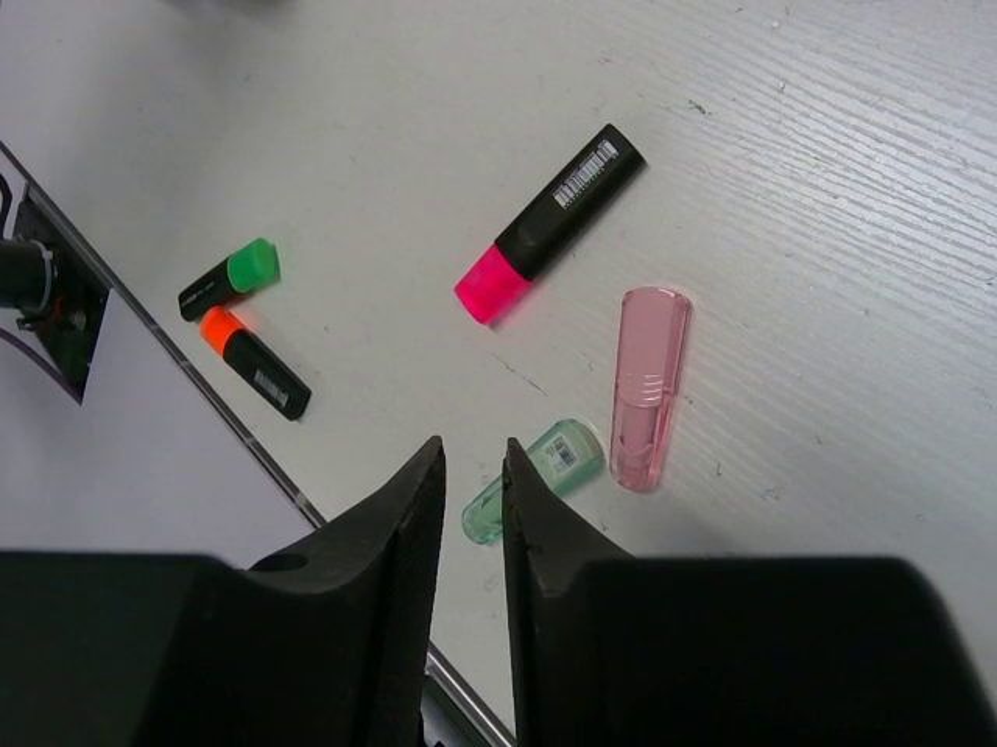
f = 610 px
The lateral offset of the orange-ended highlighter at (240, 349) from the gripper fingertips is 16.3 cm to the left.
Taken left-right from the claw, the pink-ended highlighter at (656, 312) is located 6.9 cm to the right.
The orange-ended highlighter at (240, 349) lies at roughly 39.6 cm from the camera.
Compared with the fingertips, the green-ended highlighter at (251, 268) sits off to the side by 15.3 cm to the left.
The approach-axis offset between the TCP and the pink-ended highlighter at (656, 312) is 9.7 cm.
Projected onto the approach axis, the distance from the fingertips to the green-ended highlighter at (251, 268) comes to 22.0 cm.
